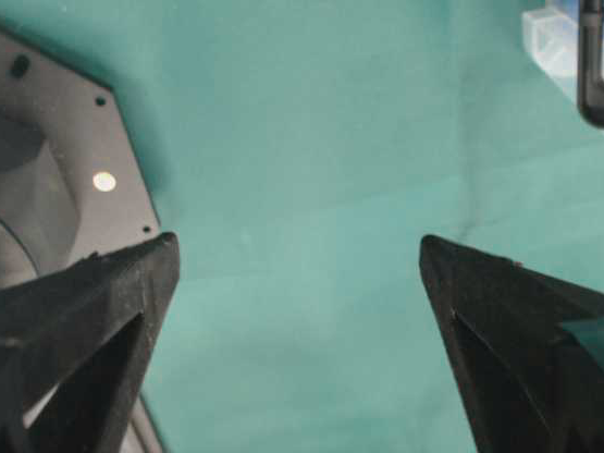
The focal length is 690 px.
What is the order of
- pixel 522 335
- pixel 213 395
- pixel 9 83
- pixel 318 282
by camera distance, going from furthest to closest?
pixel 213 395
pixel 318 282
pixel 9 83
pixel 522 335

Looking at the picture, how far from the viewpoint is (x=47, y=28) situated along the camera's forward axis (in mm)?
340

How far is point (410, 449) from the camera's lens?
1.826 ft

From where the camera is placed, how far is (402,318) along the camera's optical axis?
1.564 feet

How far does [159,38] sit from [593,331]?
0.29 metres

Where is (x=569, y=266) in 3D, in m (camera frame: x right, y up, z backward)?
(0.179, -0.027, -0.467)

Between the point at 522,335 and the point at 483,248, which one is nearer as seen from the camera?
the point at 522,335

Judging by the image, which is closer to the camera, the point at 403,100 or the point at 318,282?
the point at 403,100

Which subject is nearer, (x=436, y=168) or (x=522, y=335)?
(x=522, y=335)

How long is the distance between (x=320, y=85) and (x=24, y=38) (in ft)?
0.50

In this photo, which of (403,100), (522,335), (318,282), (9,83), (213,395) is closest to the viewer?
(522,335)

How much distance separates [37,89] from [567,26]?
0.26 metres

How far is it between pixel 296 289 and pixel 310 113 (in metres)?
0.12

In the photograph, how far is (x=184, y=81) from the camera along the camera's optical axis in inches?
14.32

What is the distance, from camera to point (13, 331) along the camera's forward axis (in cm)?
10.1

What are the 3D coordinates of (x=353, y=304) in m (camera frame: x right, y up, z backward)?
(0.034, -0.052, -0.464)

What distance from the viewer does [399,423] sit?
0.54 meters

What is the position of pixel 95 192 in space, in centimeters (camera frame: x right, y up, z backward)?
(-11.4, 1.9, -37.9)

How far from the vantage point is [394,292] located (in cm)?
46.3

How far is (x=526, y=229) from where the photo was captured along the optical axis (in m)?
0.45

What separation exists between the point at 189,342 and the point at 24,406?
38.0cm

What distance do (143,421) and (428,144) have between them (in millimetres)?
283

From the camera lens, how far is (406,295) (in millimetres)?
465
